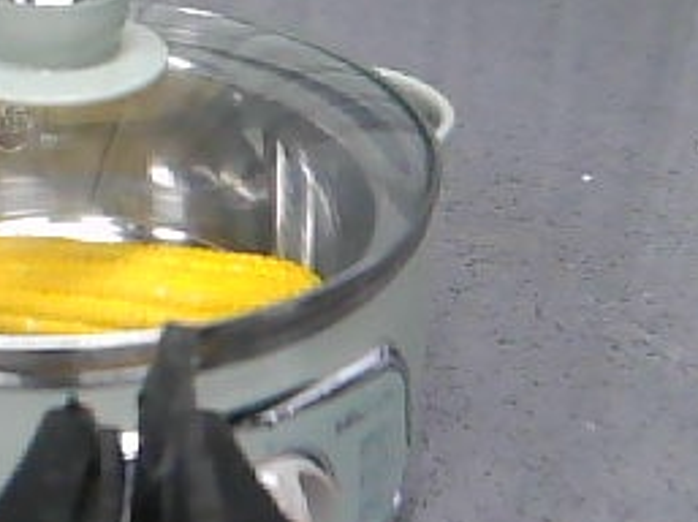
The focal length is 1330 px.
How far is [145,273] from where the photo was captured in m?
0.435

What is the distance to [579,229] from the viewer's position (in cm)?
66.7

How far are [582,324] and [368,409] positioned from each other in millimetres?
247

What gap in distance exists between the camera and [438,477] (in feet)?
1.661

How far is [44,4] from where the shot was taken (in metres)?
0.366

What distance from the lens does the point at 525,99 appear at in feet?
2.584

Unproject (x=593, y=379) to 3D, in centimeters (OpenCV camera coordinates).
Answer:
(9.8, 4.7, 56.7)

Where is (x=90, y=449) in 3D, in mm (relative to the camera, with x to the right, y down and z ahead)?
(-22, 17, 115)

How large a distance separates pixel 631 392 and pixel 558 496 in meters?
0.076

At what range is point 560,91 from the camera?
2.630ft

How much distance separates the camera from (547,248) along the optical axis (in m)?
0.650

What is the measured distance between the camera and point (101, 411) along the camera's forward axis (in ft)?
1.064

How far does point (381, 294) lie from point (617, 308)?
26.3 cm

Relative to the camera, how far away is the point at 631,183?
28.01 inches

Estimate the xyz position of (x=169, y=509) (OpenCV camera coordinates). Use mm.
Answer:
(-14, 20, 107)

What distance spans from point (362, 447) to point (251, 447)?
44 millimetres

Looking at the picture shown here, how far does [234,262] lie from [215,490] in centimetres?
34.4

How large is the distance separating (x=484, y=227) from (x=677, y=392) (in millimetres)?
135
